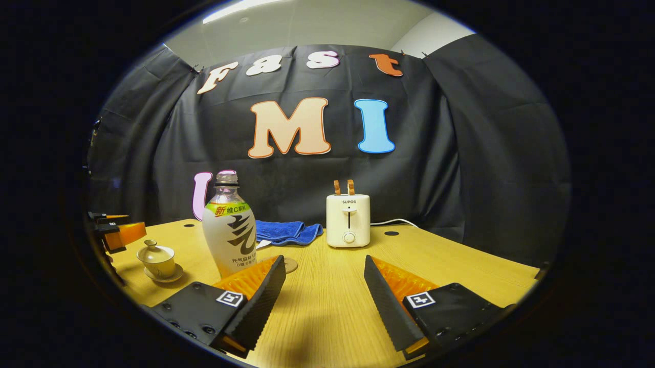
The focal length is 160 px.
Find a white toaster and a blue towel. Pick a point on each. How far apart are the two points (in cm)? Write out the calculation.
White toaster: pixel (346, 207), depth ≈ 41.7 cm
Blue towel: pixel (283, 233), depth ≈ 49.8 cm
Difference across the image ≈ 22.2 cm
Depth difference = 49.8 − 41.7 = 8.1 cm
Total distance = √(difference across the image² + depth difference²) = √(22.2² + 8.1²) = 23.6 cm
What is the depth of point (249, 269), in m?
0.109
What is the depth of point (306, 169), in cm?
66.1
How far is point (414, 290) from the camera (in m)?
0.078
